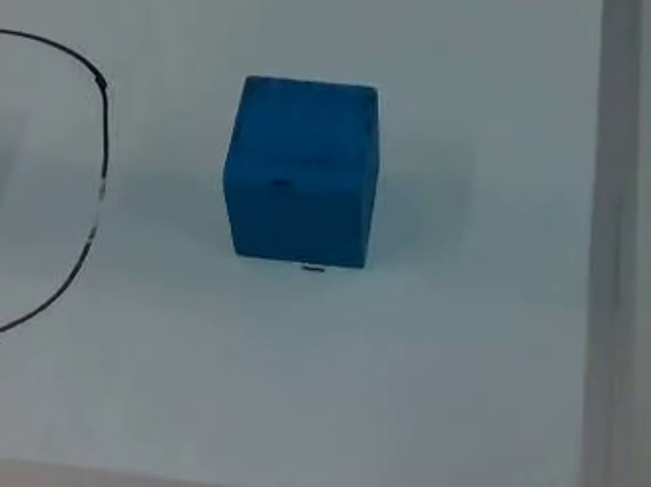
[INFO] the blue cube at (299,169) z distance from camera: 41.9 centimeters
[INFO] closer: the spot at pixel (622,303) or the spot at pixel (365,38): the spot at pixel (622,303)
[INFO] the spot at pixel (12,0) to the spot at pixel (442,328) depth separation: 10.5 centimeters
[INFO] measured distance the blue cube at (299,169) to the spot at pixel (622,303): 12.8 centimeters
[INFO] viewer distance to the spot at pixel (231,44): 52.2 centimeters
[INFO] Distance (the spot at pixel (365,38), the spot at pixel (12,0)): 15.8 centimeters
